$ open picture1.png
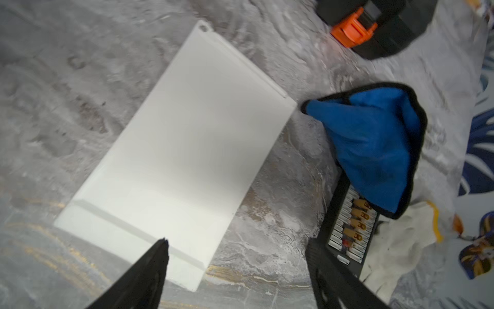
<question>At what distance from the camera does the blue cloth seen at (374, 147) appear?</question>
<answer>22.7 centimetres from the camera.</answer>
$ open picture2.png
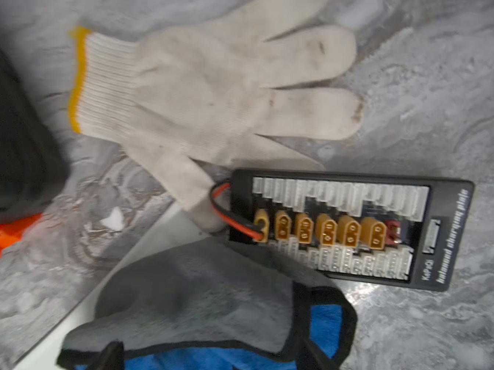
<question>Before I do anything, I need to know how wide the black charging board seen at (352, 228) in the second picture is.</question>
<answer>It measures about 6.6 centimetres.</answer>
